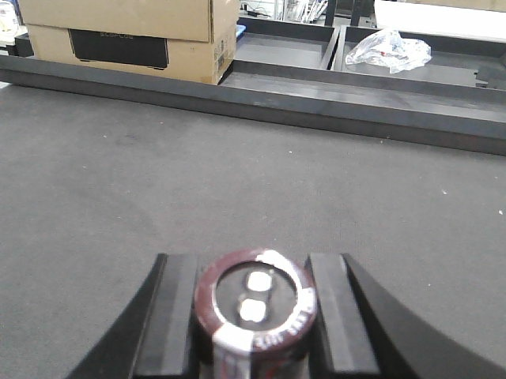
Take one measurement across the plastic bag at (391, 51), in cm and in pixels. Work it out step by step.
Actual size ≈ 27.2 cm
Edge pixels: (357, 44), (430, 59)
Size in the image = √((430 - 357)² + (59 - 44)²) = 75 px
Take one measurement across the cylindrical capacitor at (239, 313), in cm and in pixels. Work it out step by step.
Actual size ≈ 2.7 cm
Edge pixels: (196, 313), (315, 313)
Size in the image = 315 - 196 = 119 px
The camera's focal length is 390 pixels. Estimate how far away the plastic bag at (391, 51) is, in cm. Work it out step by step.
Depth = focal length × actual size / size in the image = 390 × 27.2 / 75 = 141.4 cm
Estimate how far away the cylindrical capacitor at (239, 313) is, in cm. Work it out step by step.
Depth = focal length × actual size / size in the image = 390 × 2.7 / 119 = 8.8 cm
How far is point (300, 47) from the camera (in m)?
1.576
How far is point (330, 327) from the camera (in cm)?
8.6
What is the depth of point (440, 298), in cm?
54.3
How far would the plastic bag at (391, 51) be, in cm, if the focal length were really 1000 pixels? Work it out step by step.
Depth = focal length × actual size / size in the image = 1000 × 27.2 / 75 = 362.7 cm
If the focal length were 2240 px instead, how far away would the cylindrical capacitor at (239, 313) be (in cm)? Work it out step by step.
Depth = focal length × actual size / size in the image = 2240 × 2.7 / 119 = 50.8 cm
